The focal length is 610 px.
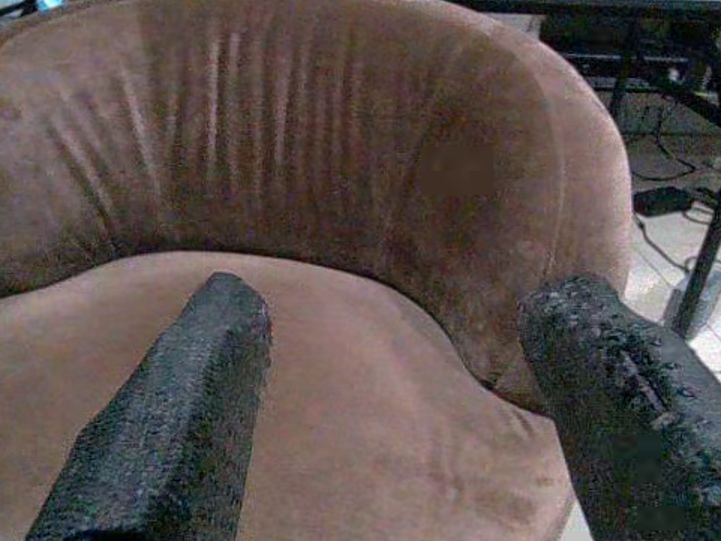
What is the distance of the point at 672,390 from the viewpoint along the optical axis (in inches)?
2.71

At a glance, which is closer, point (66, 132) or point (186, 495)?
point (186, 495)

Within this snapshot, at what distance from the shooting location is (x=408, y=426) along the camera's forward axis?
59.5cm

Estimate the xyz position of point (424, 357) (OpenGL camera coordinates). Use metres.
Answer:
(0.074, -0.100, -0.702)

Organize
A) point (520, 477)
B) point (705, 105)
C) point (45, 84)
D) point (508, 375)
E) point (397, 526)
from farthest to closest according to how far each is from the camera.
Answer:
point (705, 105), point (45, 84), point (508, 375), point (520, 477), point (397, 526)

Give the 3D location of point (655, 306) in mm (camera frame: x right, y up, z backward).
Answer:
(713, -87, -1482)

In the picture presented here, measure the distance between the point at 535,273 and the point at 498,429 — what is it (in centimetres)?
16.4

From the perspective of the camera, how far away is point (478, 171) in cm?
67.5

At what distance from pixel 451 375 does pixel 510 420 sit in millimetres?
81

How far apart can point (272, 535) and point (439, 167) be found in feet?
1.456

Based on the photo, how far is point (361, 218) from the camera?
2.693ft

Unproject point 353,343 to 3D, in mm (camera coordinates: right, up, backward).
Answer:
(-9, -84, -693)

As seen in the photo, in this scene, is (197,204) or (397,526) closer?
(397,526)

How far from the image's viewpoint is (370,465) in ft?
1.804

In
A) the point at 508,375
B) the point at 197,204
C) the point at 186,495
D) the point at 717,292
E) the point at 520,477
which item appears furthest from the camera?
the point at 717,292

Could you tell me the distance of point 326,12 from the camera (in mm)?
816

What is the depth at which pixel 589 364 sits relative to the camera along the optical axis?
0.082 m

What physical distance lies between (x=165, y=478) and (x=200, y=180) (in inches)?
32.33

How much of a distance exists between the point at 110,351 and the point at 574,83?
1.934 feet

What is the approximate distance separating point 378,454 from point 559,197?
0.987 ft

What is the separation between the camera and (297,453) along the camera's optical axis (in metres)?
0.549

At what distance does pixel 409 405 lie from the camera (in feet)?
2.042

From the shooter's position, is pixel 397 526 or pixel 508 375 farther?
pixel 508 375
